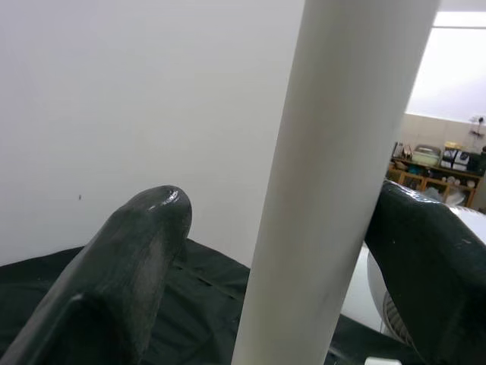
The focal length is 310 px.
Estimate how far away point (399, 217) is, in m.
0.075
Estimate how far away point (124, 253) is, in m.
0.060
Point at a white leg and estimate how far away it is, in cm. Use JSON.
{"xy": [360, 47], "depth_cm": 6.5}
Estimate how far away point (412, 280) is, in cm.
7.0
